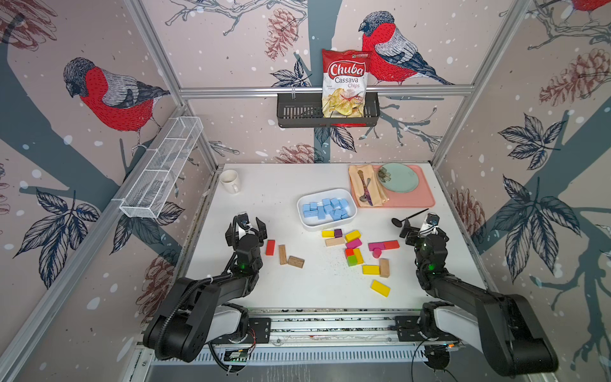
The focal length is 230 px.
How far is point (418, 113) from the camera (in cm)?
104.8
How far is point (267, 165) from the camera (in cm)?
124.6
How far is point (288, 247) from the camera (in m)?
0.933
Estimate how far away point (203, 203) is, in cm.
112.9
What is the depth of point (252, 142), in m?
1.182
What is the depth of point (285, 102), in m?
0.939
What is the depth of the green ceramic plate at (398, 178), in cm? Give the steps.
True span ≈ 20.2 cm
Opposite edges: (377, 178), (418, 178)
Apparent span = 418 - 377 = 41 px
Depth = focal length × true span / apparent span = 230 × 20.2 / 41 = 113.3 cm
